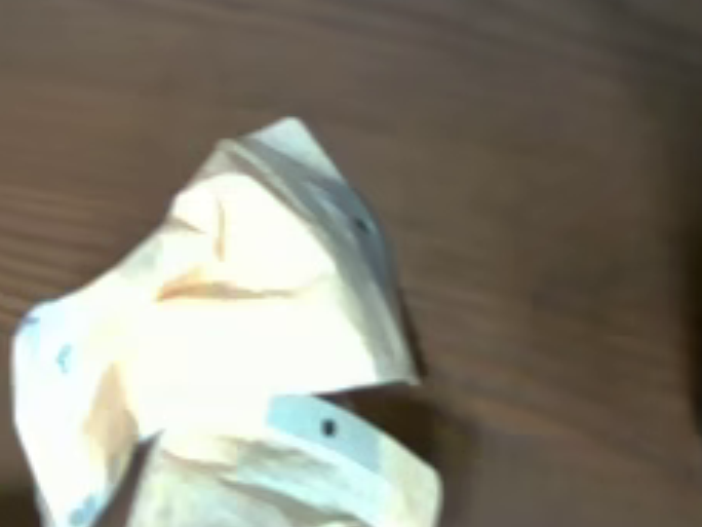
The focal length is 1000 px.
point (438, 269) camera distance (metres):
0.47
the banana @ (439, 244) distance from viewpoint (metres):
No banana in this image
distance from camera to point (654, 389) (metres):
0.44
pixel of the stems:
Stems not found
